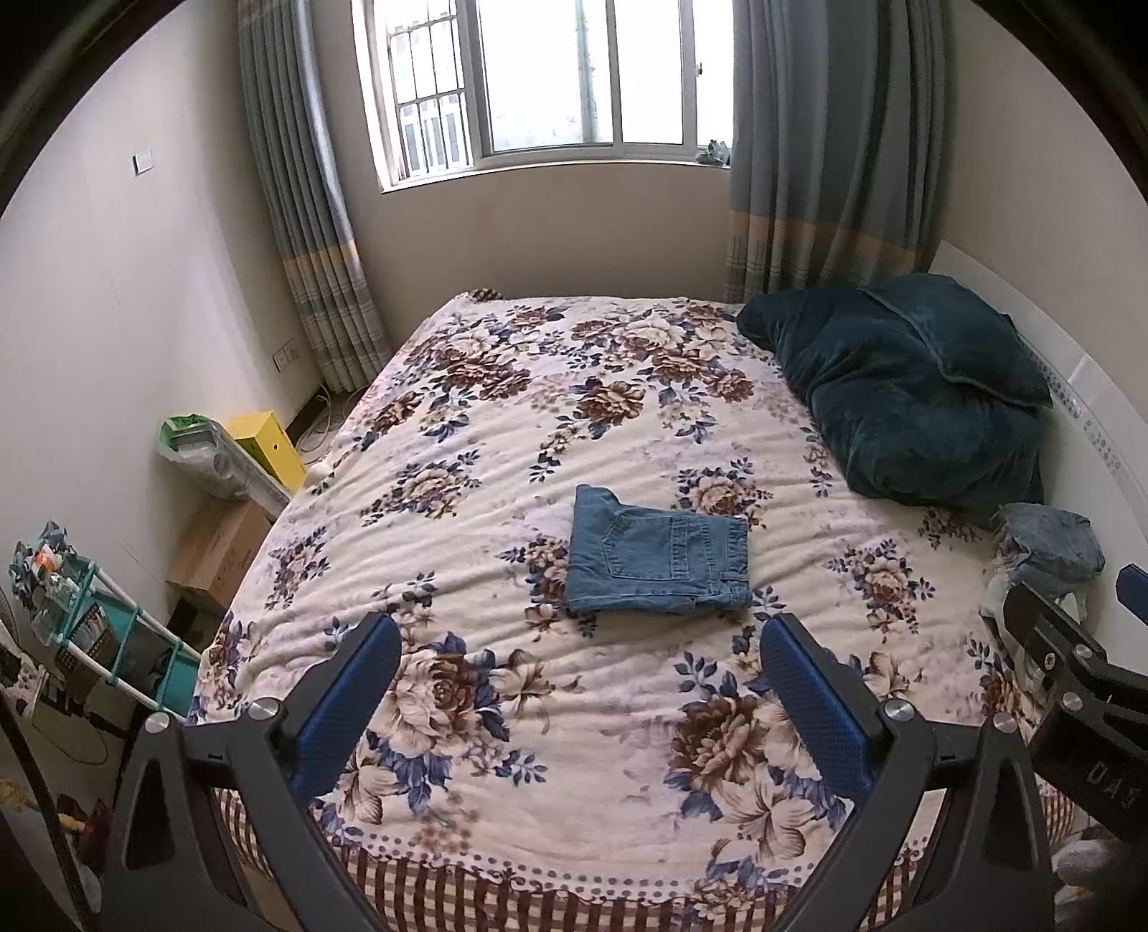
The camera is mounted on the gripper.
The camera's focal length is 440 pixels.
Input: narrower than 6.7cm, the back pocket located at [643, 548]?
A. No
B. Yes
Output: A.
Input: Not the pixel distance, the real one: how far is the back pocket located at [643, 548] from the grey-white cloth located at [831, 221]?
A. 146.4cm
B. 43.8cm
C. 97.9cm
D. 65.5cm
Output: A.
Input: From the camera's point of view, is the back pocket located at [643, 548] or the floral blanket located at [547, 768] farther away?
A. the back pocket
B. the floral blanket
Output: A.
